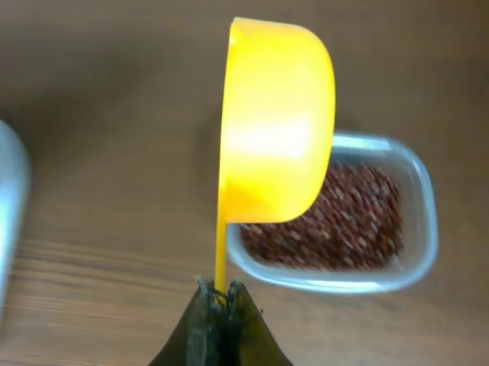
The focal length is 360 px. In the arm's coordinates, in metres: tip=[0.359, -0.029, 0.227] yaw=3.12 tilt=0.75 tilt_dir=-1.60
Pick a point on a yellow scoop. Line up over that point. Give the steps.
Yellow scoop: pixel (277, 132)
Going straight down, the gripper lands at: (225, 290)
Error right in the image ≈ 0.014 m
Error up in the image ≈ 0.045 m
Image right, in the arm's axes = (cos(yaw), sin(yaw)) = (cos(3.12), sin(3.12)) = (-1.000, 0.022)
Image up, in the arm's axes = (-sin(yaw), cos(yaw)) = (-0.022, -1.000)
Move = error right · image right + error up · image up = 0.014 · (-1.000, 0.022) + 0.045 · (-0.022, -1.000) = (-0.015, -0.045) m
Goal = tip + move = (0.359, -0.029) + (-0.015, -0.045) = (0.344, -0.074) m
Distance to move = √((-0.015)² + (-0.045)²) = 0.047 m
Already lined up (within 0.02 m)? 0.047 ≥ 0.02, so no
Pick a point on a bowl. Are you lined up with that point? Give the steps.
Bowl: pixel (357, 148)
Going straight down, the gripper lands at: (225, 290)
Error right in the image ≈ 0.106 m
Error up in the image ≈ 0.109 m
Image right, in the arm's axes = (cos(yaw), sin(yaw)) = (cos(3.12), sin(3.12)) = (-1.000, 0.022)
Image up, in the arm's axes = (-sin(yaw), cos(yaw)) = (-0.022, -1.000)
Move = error right · image right + error up · image up = 0.106 · (-1.000, 0.022) + 0.109 · (-0.022, -1.000) = (-0.108, -0.107) m
Goal = tip + move = (0.359, -0.029) + (-0.108, -0.107) = (0.251, -0.136) m
Distance to move = √((-0.108)² + (-0.107)²) = 0.152 m
Lined up (within 0.02 m)? 0.152 ≥ 0.02, so no
